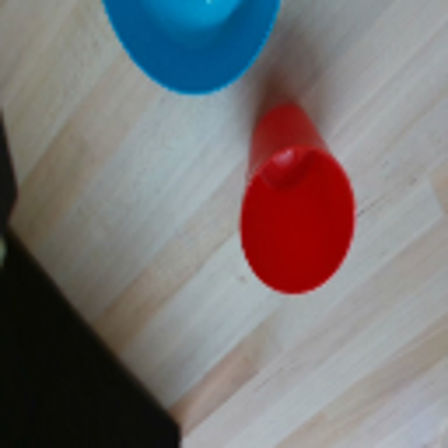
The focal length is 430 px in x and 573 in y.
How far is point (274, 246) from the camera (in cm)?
30.6
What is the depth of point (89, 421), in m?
0.364
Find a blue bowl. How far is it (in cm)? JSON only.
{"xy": [194, 47], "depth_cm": 30.9}
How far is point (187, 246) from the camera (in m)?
0.379
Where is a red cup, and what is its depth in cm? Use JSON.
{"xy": [299, 215], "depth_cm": 32.8}
